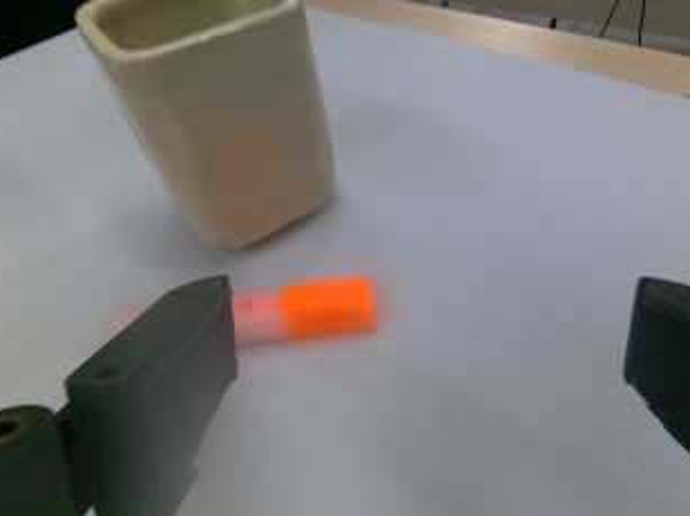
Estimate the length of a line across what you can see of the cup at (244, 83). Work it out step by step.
Actual span ≈ 8.0 cm
Opposite edges: (140, 139), (310, 49)
Span in the image = √((310 − 140)² + (139 − 49)²) = 192 px
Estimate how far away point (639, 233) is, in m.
0.237
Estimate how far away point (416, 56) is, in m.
0.380
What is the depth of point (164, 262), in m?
0.253
